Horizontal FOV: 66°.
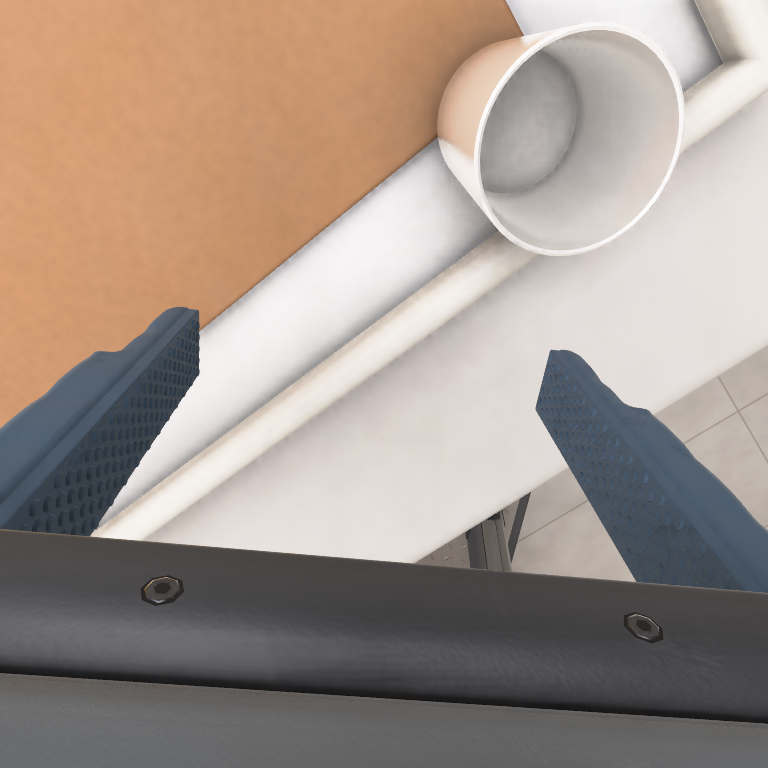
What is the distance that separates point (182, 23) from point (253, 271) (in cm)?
10.1

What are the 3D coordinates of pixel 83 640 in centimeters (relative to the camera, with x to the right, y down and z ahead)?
(-3.1, 2.7, 6.2)

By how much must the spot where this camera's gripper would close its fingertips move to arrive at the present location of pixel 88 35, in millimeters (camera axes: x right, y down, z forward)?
(-109, -125, 17)

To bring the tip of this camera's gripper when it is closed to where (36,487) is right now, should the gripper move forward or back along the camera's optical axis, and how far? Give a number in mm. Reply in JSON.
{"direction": "back", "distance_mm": 107}

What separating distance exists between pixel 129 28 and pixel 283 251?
0.103 m

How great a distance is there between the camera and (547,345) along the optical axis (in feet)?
1.061

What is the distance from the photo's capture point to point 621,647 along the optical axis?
7.0cm

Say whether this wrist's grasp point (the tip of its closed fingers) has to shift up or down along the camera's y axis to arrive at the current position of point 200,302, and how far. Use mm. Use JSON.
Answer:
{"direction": "up", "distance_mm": 31}

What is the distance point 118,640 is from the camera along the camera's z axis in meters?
0.062

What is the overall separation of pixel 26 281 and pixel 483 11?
22.9 centimetres

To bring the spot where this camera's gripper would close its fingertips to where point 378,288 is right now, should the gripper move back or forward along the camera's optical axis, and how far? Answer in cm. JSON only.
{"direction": "forward", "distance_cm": 8.8}

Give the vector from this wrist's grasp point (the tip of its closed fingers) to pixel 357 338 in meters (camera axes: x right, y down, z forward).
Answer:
(-0.010, -0.015, 0.085)

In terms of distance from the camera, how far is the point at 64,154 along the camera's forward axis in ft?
0.800

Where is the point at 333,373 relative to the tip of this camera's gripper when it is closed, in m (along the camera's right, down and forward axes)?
(-0.021, 0.003, 0.079)

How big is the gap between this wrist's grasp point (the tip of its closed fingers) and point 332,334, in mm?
101

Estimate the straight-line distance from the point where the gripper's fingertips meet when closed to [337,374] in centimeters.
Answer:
8.1

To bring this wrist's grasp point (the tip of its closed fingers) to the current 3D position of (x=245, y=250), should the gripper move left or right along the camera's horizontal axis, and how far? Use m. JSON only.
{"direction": "left", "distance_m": 0.061}

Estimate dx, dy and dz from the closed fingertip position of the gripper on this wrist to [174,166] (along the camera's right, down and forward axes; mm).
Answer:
(-86, -85, 44)

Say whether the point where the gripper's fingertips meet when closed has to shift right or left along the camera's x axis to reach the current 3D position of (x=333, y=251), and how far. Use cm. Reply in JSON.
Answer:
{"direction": "left", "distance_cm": 2.1}

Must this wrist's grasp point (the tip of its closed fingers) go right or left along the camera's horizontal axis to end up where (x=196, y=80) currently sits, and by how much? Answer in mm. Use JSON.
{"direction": "left", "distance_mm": 72}
